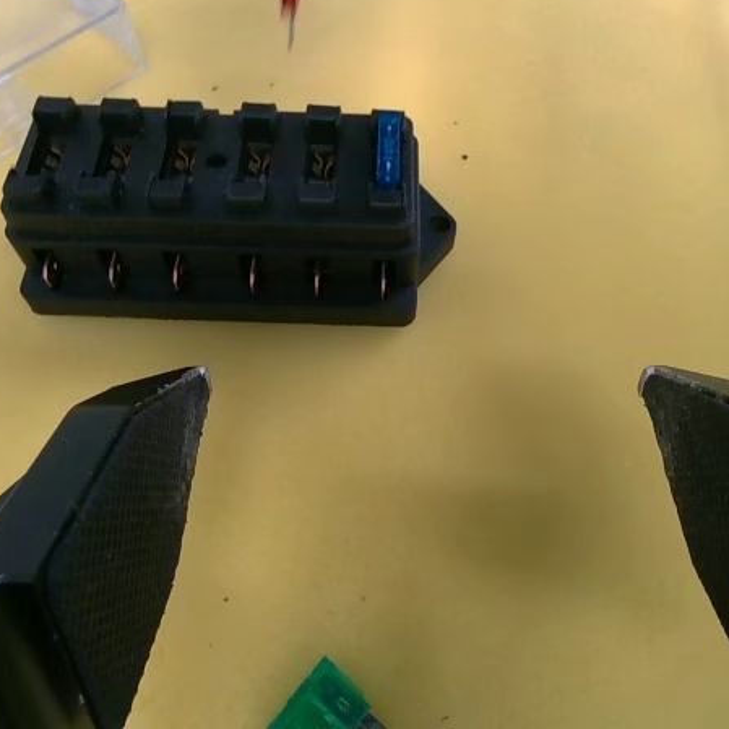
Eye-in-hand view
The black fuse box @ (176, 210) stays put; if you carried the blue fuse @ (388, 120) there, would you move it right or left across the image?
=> Left.
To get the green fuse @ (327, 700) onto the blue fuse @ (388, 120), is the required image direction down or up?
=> Up.
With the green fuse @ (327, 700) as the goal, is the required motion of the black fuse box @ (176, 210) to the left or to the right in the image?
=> Right.
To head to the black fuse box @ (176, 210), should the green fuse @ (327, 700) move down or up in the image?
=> Up.
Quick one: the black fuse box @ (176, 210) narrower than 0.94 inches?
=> Nope.
